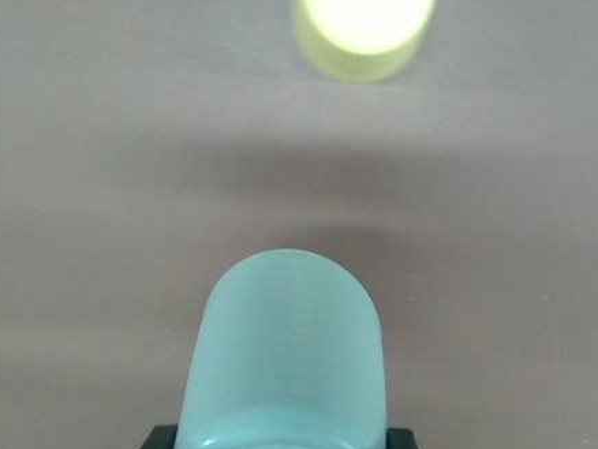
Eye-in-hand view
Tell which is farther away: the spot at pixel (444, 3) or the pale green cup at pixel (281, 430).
The spot at pixel (444, 3)
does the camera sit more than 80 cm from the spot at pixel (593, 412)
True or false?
False
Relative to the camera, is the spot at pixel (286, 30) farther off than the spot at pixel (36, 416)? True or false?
False
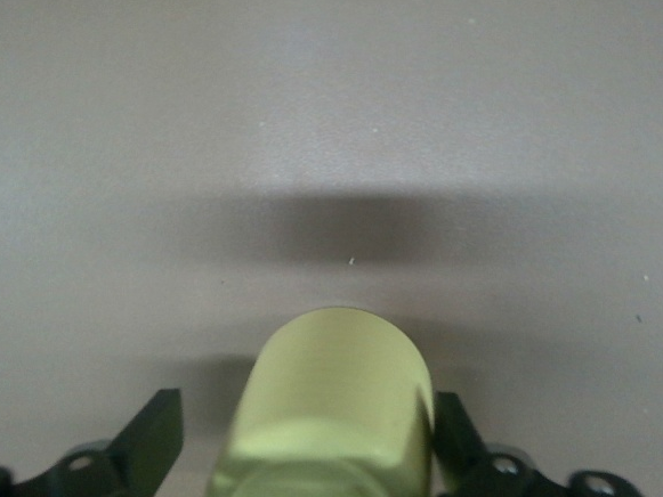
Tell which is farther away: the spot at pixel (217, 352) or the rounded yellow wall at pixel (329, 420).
The spot at pixel (217, 352)
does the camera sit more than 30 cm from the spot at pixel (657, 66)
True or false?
False
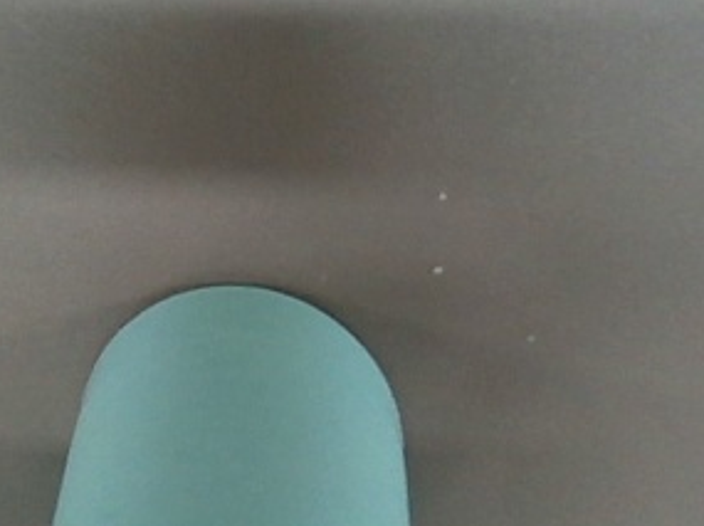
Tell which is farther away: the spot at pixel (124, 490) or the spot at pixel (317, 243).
The spot at pixel (317, 243)
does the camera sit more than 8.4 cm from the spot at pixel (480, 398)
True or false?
True
